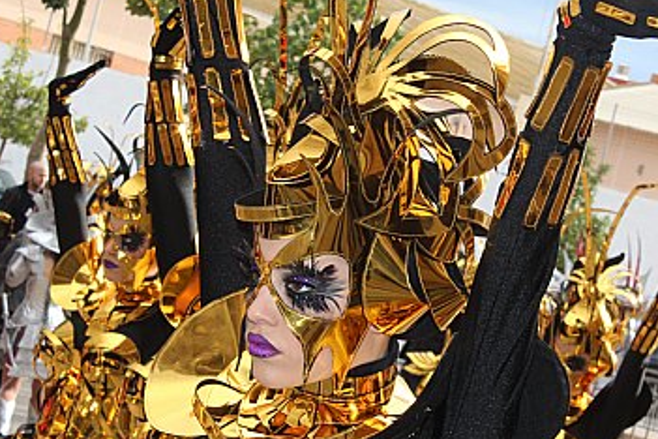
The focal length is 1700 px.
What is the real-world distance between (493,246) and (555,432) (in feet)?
1.30

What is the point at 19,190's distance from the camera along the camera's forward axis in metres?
12.7

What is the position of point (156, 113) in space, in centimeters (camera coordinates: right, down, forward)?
(-48, -29, 471)

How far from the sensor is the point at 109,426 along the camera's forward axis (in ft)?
17.9

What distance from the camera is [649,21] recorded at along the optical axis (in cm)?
301

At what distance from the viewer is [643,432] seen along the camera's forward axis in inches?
787

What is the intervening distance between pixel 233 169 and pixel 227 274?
251mm

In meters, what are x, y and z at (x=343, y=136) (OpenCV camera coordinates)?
(0.03, -0.17, 3.37)

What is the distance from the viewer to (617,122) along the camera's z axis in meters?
41.1

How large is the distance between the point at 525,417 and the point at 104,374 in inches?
97.0

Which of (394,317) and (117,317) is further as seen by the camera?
(117,317)

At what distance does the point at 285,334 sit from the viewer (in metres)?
3.40

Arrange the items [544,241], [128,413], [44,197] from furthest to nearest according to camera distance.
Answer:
[44,197] → [128,413] → [544,241]

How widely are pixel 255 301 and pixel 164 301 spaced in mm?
1348

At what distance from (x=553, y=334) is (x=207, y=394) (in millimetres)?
3940

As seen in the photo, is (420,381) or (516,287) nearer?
(516,287)

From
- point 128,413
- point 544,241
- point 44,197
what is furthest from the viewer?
point 44,197

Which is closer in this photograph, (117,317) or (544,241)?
(544,241)

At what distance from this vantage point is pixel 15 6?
45104 millimetres

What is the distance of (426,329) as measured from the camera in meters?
3.87

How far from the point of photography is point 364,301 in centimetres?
335

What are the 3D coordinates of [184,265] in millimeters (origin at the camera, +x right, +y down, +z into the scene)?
(-394, 125, 4655)

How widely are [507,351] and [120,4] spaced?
44.1 m
